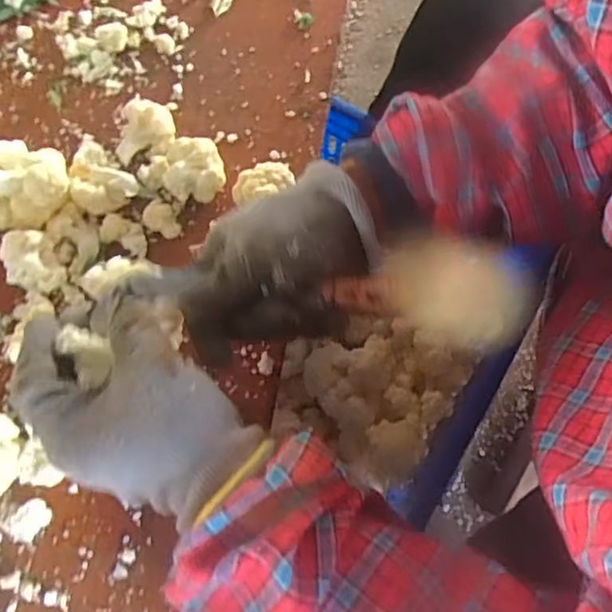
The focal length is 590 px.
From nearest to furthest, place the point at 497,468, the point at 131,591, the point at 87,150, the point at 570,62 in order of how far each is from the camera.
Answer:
the point at 570,62, the point at 131,591, the point at 87,150, the point at 497,468

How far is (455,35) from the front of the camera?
521mm

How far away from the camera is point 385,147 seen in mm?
320

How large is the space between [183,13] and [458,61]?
10.15 inches

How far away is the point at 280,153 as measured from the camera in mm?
479

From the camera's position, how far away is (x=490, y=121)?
314 mm

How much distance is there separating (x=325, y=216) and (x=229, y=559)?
0.560 feet

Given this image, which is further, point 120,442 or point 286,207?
point 286,207

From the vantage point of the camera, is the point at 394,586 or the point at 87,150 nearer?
the point at 394,586

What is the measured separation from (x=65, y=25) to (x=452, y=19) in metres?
0.346

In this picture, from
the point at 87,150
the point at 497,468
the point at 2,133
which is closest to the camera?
the point at 87,150

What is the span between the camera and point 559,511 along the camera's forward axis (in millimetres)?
244

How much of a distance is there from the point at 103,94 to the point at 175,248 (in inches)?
6.37

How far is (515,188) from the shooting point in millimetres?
316

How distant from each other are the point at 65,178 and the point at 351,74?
2.257 feet

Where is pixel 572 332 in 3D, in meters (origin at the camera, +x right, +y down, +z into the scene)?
(0.143, 0.014, 0.318)

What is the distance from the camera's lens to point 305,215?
0.312m

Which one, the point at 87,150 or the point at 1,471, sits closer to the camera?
the point at 1,471

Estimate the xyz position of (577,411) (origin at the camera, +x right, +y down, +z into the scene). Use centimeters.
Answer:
(12.8, 5.0, 28.2)

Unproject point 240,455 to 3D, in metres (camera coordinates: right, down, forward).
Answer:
(-0.029, 0.065, 0.261)

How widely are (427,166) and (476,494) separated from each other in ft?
1.771

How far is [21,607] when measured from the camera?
1.200ft

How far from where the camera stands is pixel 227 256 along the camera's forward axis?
0.318 metres
